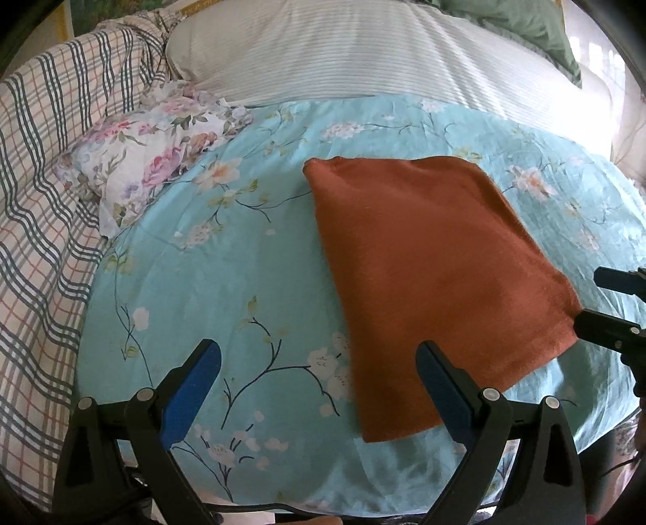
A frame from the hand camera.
Tell me the distance from the camera to the spot at (416, 464). Give it in millimetres. Answer: 132 millimeters
Out of the spot at (431, 96) and the spot at (418, 190), which is closer in? Answer: The spot at (418, 190)
Out of the spot at (521, 270) and the spot at (312, 480), which one is the farther away? Answer: The spot at (521, 270)
Give the depth of the spot at (237, 420) relative to the camera. Give it in millimetres. Answer: 166 millimeters
What's the depth to the spot at (489, 326)? Give it in millimetres. Answer: 155 millimeters
If I drew a straight line from the spot at (237, 420) to the spot at (416, 464), how long would it be? Give it in millimetres. Answer: 142 millimeters
